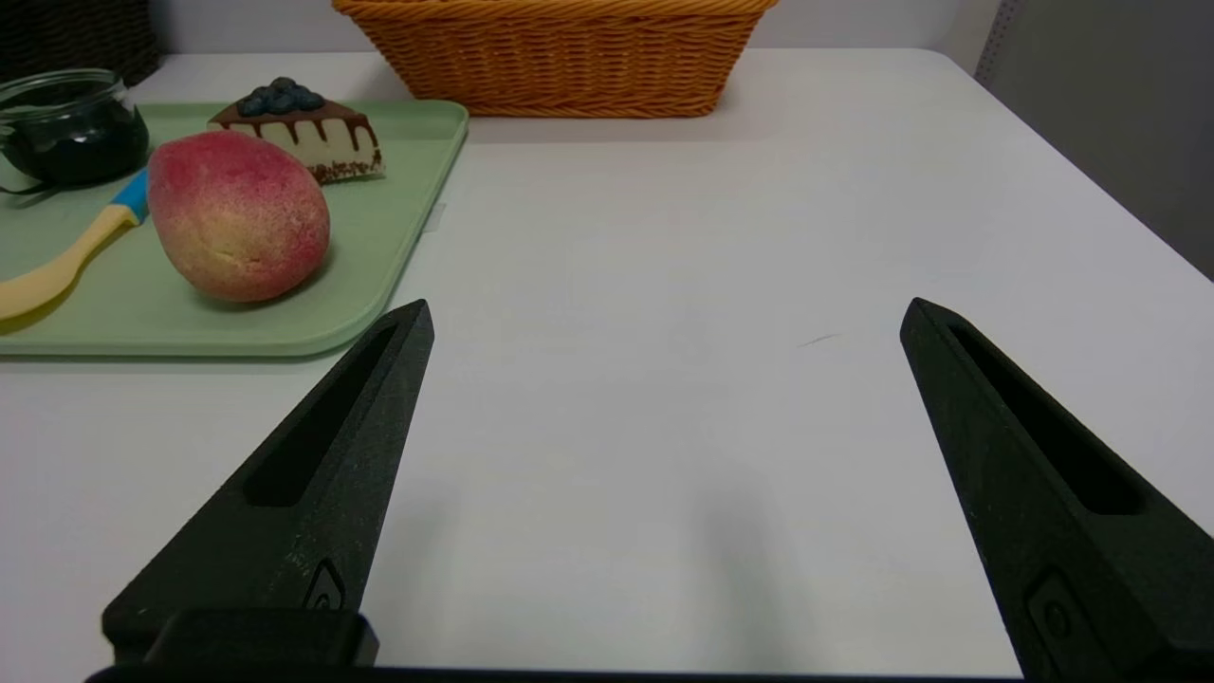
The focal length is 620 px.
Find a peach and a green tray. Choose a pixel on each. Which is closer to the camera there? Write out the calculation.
Peach: at (238, 207), depth: about 25.8 cm
Green tray: at (133, 311), depth: about 29.2 cm
Compare the depths: 25.8 < 29.2
Closer: peach
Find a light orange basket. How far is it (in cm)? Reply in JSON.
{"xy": [524, 58], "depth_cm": 41.9}
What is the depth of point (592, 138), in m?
0.433
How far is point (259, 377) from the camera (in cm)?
26.2
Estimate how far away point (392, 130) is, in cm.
44.2
